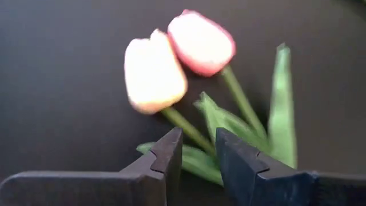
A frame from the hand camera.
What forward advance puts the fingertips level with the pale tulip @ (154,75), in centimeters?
2.0 cm
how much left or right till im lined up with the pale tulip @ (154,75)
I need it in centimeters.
left 2.9 cm
